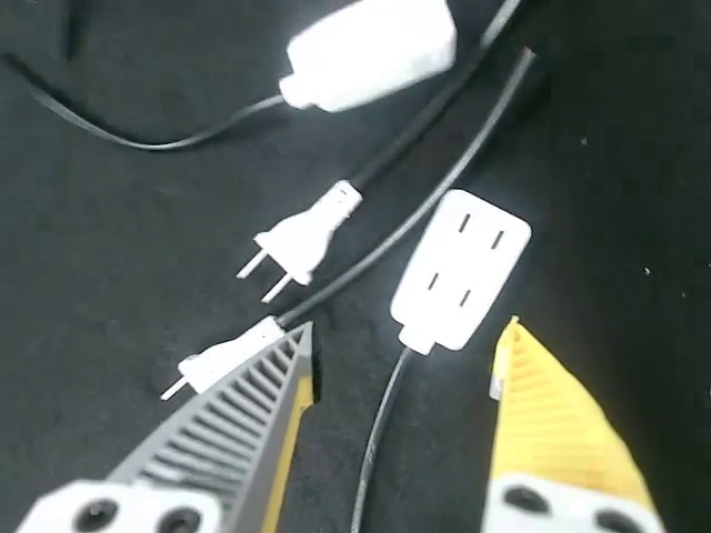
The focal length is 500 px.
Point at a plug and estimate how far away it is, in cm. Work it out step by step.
Position in the image: (297, 243)
Opposite edges: (287, 218), (317, 264)
Apparent span = √((317 - 287)² + (264 - 218)²) = 55 px
Physical span ≈ 1.9 cm
Distance from the camera = focal length · physical span / apparent span = 500 · 1.9 / 55 = 17.3 cm
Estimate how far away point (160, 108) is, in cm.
18.5
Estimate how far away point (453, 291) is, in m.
0.163
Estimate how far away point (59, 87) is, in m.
0.188
